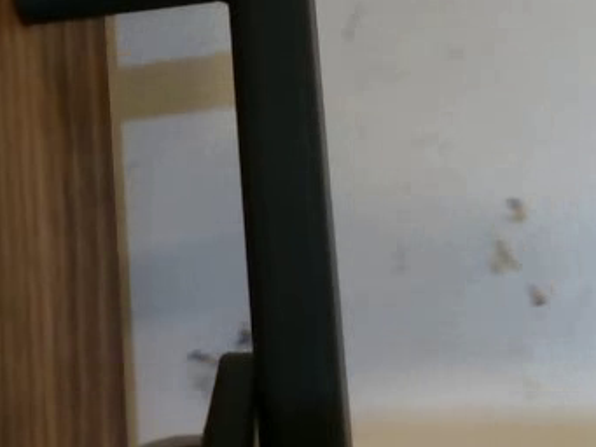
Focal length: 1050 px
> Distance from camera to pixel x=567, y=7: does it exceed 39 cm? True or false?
false
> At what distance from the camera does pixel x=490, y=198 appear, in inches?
around 9.7 in
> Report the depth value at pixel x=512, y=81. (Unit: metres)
around 0.248 m
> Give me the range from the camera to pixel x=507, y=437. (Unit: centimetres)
around 23.7 cm
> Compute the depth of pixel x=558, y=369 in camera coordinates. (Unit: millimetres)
around 237 mm
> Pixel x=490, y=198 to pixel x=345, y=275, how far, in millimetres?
around 38 mm
